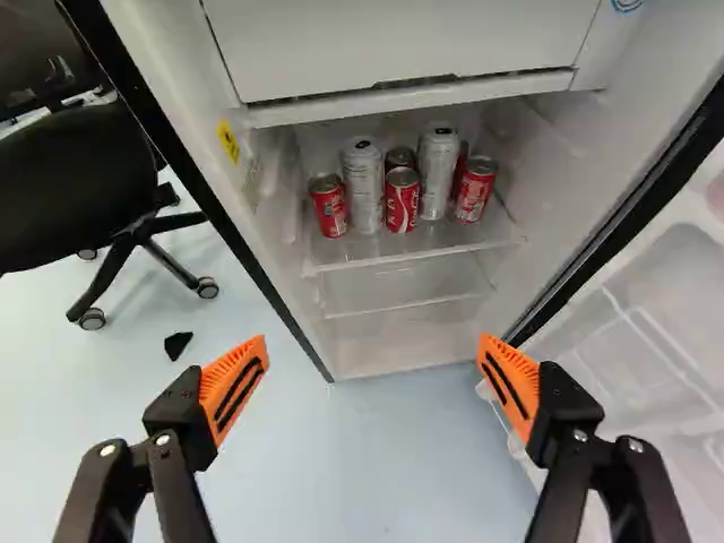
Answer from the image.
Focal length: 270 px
4.9 centimetres — is the spot at column 166, row 526 closer than that to the camera?
no
In this picture, how far from the camera is the white-lined fridge seen at column 397, row 51? Say it as you would aloud.
twenty-four centimetres
how far away is the spot at column 80, row 490 from the camera in this shot
Say it as you would aloud.
eight centimetres
How far into the scene is the spot at column 334, row 515, counting from the camera? Say it as you would aloud.
fifty-seven centimetres
Which one is less deep in the scene, the spot at column 261, row 175 or the spot at column 72, row 135?
the spot at column 261, row 175
I'd like the distance from the camera to the spot at column 390, row 332. Say it as you would aloud.
seventy-nine centimetres
